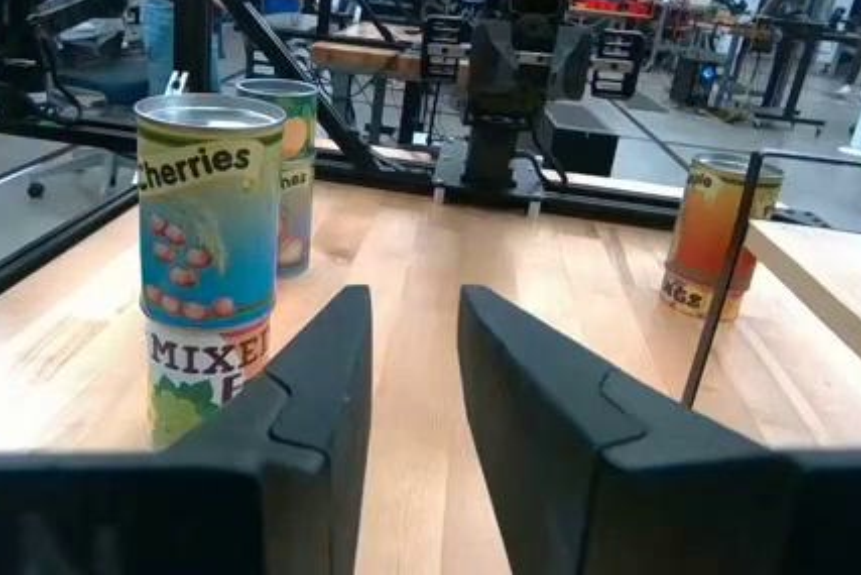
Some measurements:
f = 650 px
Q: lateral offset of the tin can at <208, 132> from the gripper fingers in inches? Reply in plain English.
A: Probably 2.9 in to the left.
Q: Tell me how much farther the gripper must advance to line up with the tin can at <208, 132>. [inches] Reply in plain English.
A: It's 6.7 in.
